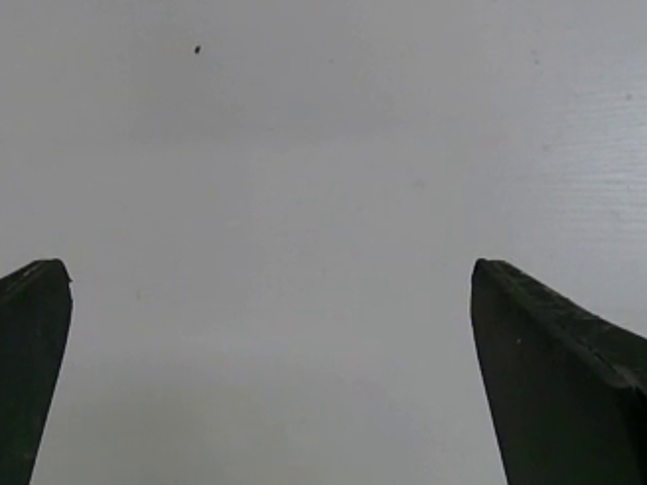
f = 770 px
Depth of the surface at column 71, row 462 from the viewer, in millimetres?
403 millimetres

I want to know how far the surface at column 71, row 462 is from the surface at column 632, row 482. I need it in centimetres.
37.1 centimetres

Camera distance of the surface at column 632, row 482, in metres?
0.082 metres

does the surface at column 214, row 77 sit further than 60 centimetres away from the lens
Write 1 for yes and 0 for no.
0

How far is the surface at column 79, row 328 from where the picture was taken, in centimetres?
40.6 centimetres

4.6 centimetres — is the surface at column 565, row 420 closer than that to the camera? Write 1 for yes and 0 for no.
0

